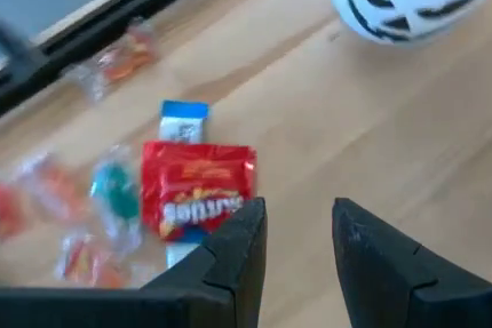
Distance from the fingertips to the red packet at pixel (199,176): 6 in.
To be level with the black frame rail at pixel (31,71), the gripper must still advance 7 in.
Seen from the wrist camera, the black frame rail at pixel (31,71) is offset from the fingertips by 7 in left.
